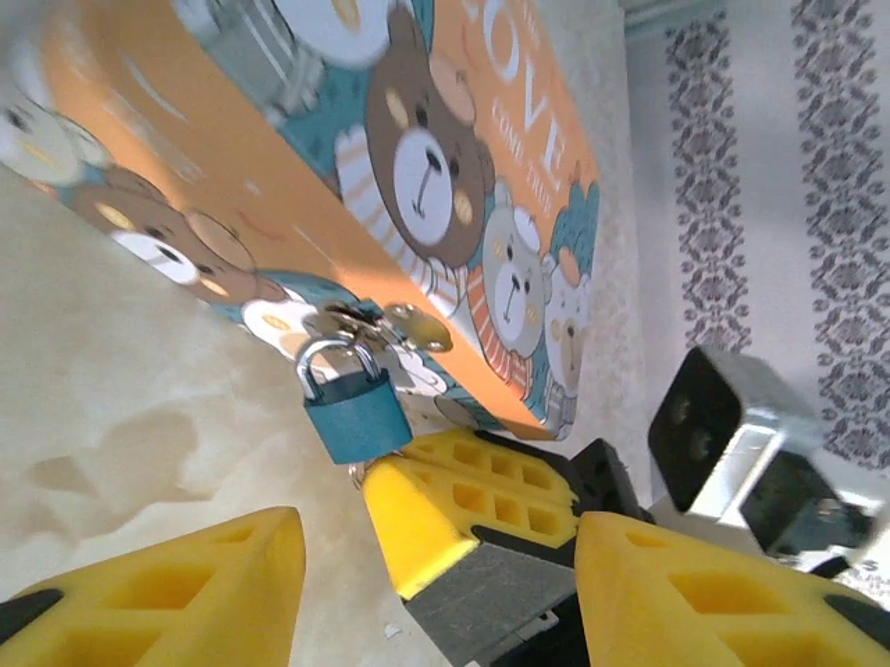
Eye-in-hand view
If the image were rotated a full 360 degrees, which side would the orange-sided bear-print box at x=298, y=156 be on, left or right? Answer: left
Drag the orange-sided bear-print box at x=298, y=156 horizontally toward the nearest side edge of the frame. Which of its sides is at the back, right or left? Answer: right
